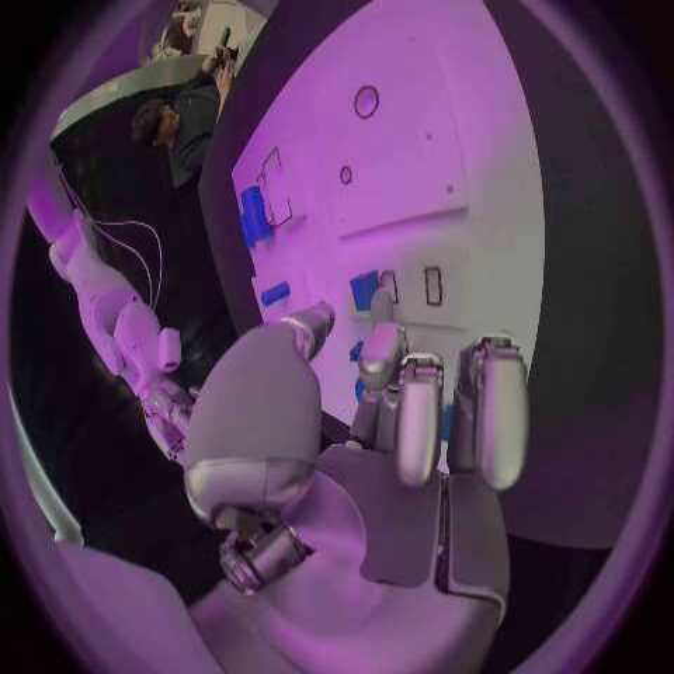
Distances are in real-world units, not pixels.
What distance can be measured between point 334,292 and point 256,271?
19.2cm

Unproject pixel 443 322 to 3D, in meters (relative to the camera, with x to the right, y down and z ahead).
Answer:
(0.077, -0.009, 0.132)

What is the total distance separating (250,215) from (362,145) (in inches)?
6.65

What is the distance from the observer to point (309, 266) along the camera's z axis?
21.5 centimetres

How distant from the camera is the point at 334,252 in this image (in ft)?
0.603

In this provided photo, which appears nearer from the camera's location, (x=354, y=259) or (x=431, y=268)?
(x=431, y=268)

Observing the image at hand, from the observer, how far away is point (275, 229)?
0.770 feet

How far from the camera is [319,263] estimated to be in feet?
0.665

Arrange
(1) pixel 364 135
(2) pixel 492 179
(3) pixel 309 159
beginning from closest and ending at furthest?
(2) pixel 492 179, (1) pixel 364 135, (3) pixel 309 159

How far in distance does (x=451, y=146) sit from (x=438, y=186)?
0.024 metres

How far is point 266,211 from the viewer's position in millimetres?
217

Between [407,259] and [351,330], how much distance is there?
9.5 cm

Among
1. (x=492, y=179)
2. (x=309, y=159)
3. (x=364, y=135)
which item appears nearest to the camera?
(x=492, y=179)

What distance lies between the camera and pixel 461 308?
120 mm

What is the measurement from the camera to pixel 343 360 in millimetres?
241

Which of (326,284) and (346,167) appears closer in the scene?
(346,167)

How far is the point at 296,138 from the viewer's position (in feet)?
0.511

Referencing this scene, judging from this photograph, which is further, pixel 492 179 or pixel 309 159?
pixel 309 159

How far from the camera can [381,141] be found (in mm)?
110

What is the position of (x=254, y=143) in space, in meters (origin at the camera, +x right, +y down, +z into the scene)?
(-0.124, -0.220, 0.199)

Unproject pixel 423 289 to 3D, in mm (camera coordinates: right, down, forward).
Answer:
(62, -28, 134)

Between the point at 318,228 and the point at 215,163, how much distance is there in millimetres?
372

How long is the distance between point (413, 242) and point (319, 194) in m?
0.103
